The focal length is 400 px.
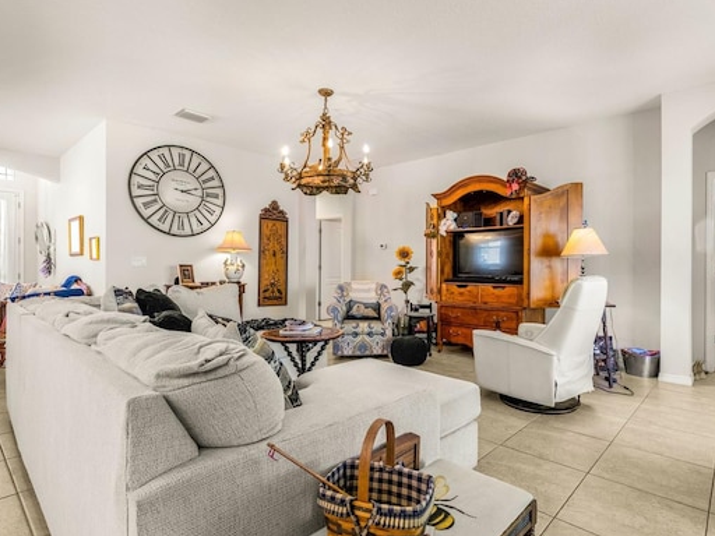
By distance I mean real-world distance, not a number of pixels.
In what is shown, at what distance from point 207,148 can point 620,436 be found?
535 cm

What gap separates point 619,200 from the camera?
4167mm

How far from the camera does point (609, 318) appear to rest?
14.0 ft

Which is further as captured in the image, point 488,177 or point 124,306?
point 488,177

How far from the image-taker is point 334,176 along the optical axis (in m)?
3.48

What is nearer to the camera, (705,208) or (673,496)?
(673,496)

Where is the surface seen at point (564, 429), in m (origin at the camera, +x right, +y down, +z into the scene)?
(1.41, 1.09, 2.64)

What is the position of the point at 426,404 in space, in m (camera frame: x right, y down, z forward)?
(0.27, 0.52, 1.55)

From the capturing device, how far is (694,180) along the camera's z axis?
3.88 meters

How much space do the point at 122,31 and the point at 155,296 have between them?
183 centimetres

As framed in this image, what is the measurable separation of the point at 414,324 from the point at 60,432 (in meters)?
4.25

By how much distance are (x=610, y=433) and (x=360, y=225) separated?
515cm

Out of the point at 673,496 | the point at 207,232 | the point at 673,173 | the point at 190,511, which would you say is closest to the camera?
the point at 190,511

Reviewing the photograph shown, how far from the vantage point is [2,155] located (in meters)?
6.05

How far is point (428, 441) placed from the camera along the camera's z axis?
5.08 ft

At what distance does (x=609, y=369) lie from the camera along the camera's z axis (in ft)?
11.4

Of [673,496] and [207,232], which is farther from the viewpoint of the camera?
[207,232]

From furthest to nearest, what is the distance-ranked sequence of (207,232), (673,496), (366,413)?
(207,232) > (673,496) > (366,413)

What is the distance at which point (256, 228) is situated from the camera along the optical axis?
587cm

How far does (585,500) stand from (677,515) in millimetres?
378

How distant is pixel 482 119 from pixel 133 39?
3.23 meters

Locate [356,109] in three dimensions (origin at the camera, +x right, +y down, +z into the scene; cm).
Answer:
(1, -161, 413)

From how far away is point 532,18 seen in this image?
2.49 meters
